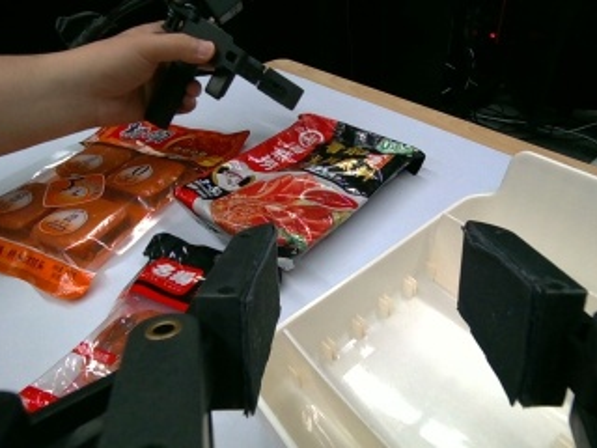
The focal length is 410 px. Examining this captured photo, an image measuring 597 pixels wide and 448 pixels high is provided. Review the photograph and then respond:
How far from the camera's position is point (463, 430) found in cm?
21.4

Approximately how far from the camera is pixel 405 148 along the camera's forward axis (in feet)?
1.287

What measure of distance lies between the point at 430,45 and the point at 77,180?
1502 mm

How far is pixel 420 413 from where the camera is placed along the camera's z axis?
22.4cm

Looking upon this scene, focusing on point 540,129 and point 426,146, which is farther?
point 540,129

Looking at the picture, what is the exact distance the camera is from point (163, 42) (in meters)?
0.351

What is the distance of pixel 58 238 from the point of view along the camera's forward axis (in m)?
0.341

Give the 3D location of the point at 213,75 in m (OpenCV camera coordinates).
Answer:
(-0.080, -0.141, 0.395)

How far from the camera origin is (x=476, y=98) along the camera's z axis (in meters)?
1.878

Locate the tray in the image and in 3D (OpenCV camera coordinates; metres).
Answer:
(594, 232), at (0.186, 0.005, 0.238)

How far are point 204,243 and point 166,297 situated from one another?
74 mm

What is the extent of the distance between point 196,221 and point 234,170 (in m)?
0.058

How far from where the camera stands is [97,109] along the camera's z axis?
1.203 feet

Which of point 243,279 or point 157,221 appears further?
point 157,221

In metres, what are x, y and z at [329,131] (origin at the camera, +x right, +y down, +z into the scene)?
(0.034, -0.100, 0.437)

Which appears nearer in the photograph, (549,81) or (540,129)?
(549,81)

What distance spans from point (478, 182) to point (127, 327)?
1.084ft

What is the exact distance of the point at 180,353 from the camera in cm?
6.2
